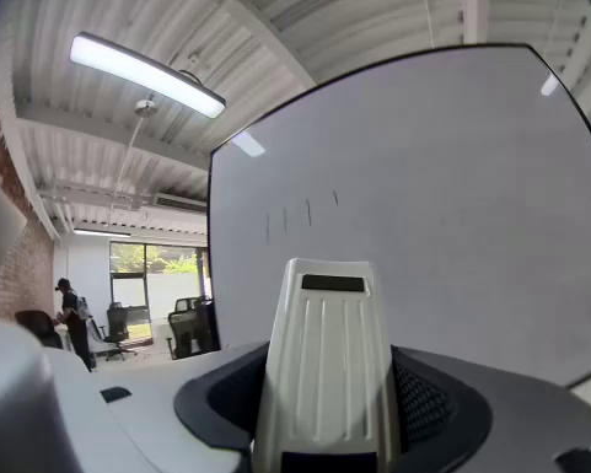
Can you tell how far the white ribbed eraser at <327, 380> is from the camera? [cm] Answer in a sentence.

From the viewpoint of this photo, the white ribbed eraser at <327, 380> is 6.5 cm away.

What's the depth to the spot at pixel <413, 167>? [cm] Answer in a sentence.

From the lens, the spot at pixel <413, 167> is about 31.3 cm away.

Give an estimate of the distance between the white ribbed eraser at <327, 380> and the spot at pixel <355, 121>. [cm] Answer in a sentence.

The distance of the white ribbed eraser at <327, 380> from the spot at pixel <355, 121> is about 49.7 cm.

Guess how far the spot at pixel <210, 155> is from the lens. [cm] Answer in a sentence.

Along the camera's viewing axis, the spot at pixel <210, 155> is 72.7 cm out.

Determine the additional camera distance of the spot at pixel <237, 111> over the spot at pixel <355, 121>. [cm] Answer in a sentence.

Subtracting the depth of the spot at pixel <355, 121> from that of the spot at pixel <237, 111> gives 135.6 cm.

Range to the spot at pixel <280, 100>? [cm] Answer in a sentence.

As far as I can tell, the spot at pixel <280, 100> is 166.3 cm from the camera.

Tell me: the spot at pixel <371, 193> or the spot at pixel <252, 156>, which is nearer the camera? Answer in a sentence.

Between the spot at pixel <371, 193> and the spot at pixel <252, 156>, the one that comes first in depth is the spot at pixel <371, 193>.

